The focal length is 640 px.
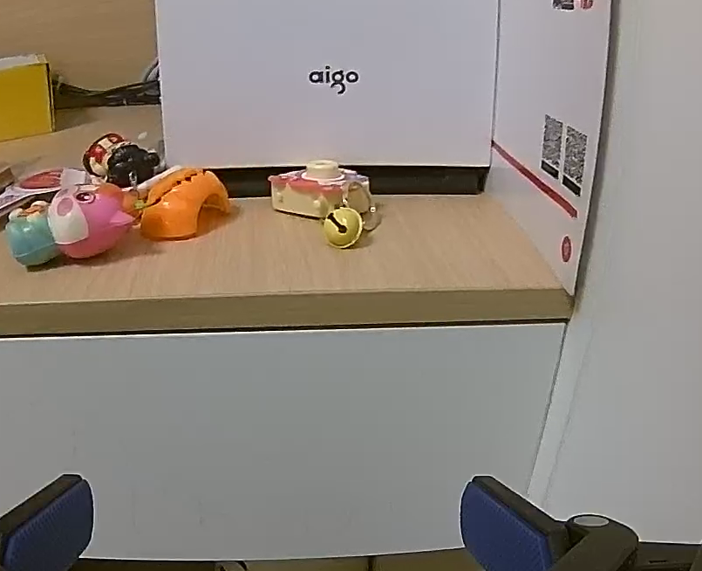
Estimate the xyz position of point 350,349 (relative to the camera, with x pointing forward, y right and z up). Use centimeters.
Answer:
(29.9, 0.0, -2.9)

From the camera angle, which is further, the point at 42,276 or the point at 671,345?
the point at 42,276

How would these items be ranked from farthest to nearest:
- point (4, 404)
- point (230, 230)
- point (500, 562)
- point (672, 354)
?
1. point (230, 230)
2. point (4, 404)
3. point (672, 354)
4. point (500, 562)

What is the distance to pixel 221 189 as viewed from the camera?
36.5cm

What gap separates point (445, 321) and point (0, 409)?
227mm

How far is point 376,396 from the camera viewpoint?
12.32 inches

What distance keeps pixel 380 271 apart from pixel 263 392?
0.263 feet

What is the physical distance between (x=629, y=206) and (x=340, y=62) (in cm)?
20.4

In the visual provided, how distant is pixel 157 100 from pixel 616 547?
2.535 feet

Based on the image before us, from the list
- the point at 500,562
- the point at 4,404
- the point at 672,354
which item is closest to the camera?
the point at 500,562

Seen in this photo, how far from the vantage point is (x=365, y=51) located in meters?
0.38

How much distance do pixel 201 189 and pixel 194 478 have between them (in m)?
0.16

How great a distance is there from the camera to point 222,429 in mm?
311

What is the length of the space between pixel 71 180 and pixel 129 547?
22.6 centimetres

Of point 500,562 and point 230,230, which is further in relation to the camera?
point 230,230

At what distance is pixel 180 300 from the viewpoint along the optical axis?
0.928 ft

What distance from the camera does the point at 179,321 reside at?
28.6cm

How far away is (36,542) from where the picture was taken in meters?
0.09

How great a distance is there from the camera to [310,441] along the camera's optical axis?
320mm

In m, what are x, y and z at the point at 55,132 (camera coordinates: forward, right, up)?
(0.629, -0.310, 0.169)

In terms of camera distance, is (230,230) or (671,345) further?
(230,230)

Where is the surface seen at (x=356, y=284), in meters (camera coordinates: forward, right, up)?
(0.297, 0.002, 0.001)

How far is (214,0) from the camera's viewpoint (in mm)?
354
